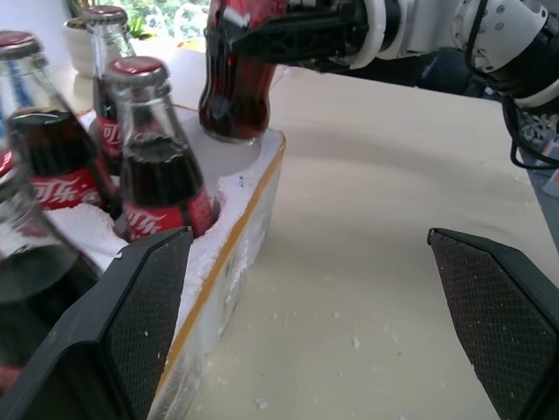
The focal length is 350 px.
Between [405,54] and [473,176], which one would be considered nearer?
[405,54]

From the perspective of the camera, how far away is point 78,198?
8.49 inches

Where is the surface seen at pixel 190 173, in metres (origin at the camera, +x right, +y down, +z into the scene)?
(-0.050, -0.020, 0.194)

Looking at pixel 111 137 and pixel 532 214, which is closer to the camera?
pixel 111 137

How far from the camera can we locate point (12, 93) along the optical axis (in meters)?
0.182

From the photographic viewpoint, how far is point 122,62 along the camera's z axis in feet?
0.531

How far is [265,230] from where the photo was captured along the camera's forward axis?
1.032 feet

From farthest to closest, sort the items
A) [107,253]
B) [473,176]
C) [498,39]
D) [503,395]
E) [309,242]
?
[473,176]
[309,242]
[498,39]
[107,253]
[503,395]

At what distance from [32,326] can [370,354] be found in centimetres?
21.0

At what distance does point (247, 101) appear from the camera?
249 mm

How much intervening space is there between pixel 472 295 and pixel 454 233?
0.059ft

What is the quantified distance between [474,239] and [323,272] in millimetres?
224

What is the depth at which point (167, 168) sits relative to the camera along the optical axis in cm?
18.4

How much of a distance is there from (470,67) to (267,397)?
283 mm

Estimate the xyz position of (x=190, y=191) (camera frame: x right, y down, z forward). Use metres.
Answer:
(-0.050, -0.011, 0.196)

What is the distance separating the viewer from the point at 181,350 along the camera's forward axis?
16.6 centimetres

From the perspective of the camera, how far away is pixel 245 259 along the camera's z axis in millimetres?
259

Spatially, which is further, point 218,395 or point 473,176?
point 473,176

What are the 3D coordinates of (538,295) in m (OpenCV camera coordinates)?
(0.048, 0.016, 0.063)

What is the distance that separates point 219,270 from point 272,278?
4.02 inches

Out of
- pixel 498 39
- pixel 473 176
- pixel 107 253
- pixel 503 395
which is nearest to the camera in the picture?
pixel 503 395

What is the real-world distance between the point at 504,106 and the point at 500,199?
0.140m

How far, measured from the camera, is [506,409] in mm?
67
